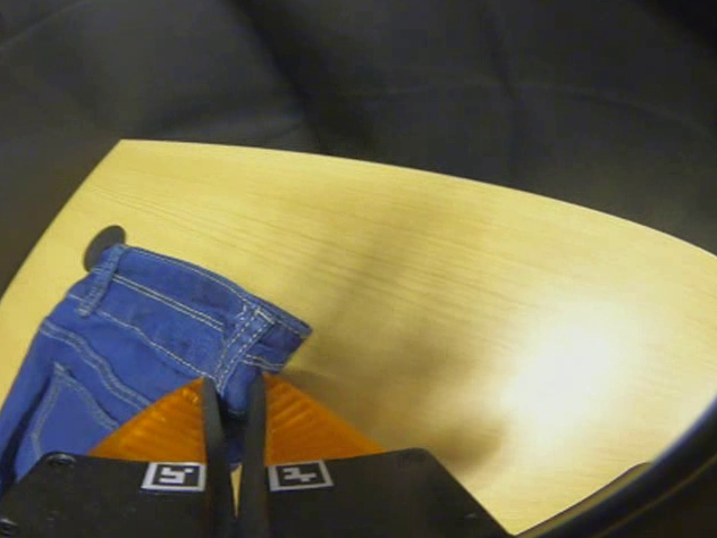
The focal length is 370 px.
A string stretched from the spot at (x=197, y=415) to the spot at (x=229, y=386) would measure 29 millimeters.
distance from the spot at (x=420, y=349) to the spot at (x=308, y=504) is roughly 99 millimeters
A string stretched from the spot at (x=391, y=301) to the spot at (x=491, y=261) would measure 50 millimeters.
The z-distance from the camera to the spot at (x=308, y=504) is 58 millimeters.
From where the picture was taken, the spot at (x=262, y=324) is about 148 millimeters away.
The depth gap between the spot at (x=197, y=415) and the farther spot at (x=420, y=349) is 51 millimeters.
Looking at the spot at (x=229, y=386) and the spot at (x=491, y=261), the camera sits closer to the spot at (x=229, y=386).
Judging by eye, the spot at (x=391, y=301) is 160 millimeters from the camera.
